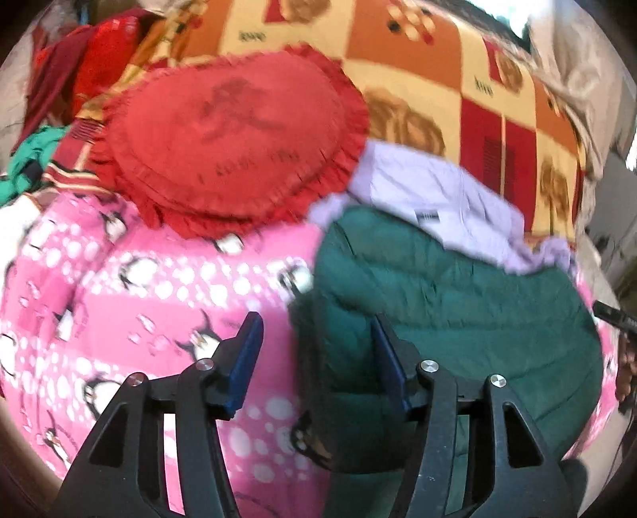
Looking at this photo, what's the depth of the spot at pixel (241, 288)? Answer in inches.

8.7 inches

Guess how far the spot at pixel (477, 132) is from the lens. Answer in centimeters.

39.2 centimeters

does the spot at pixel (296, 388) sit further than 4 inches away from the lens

yep

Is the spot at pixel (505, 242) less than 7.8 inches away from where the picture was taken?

nope

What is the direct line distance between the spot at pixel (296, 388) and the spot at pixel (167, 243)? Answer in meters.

0.216 meters

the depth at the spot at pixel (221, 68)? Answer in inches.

10.3 inches

